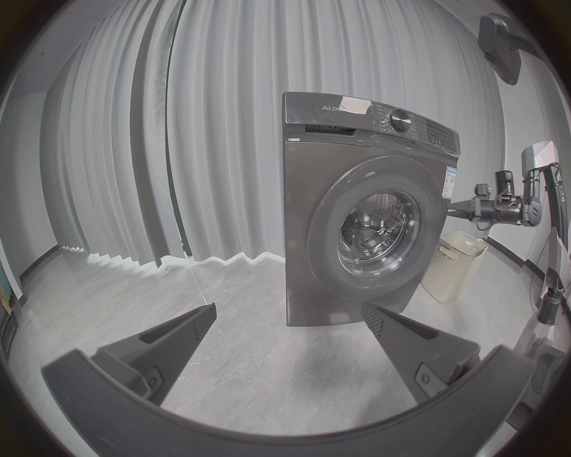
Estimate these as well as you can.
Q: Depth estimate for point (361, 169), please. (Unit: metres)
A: 0.35
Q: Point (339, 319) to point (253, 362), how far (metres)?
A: 0.40
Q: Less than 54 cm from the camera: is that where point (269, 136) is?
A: no
